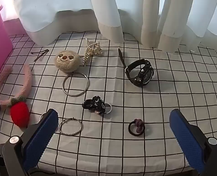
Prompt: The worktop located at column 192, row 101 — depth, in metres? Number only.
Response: 0.325

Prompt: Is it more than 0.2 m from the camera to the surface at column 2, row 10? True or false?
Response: True.

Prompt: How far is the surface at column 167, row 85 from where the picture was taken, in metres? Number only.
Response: 0.353

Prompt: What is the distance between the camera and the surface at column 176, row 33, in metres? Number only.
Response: 0.339

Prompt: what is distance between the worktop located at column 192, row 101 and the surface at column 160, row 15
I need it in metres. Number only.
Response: 0.254

